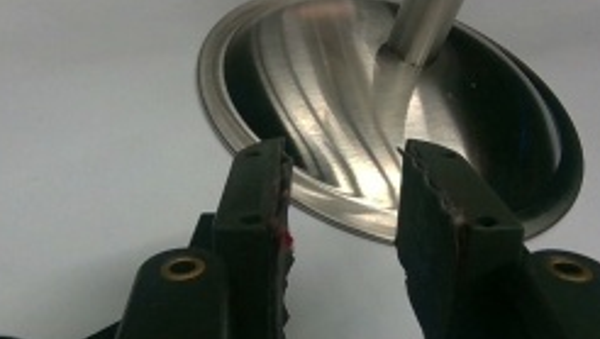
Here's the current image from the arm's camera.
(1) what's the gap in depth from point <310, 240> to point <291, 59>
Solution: about 0.050 metres
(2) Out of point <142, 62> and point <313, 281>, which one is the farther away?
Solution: point <142, 62>
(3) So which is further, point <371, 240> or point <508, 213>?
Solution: point <371, 240>
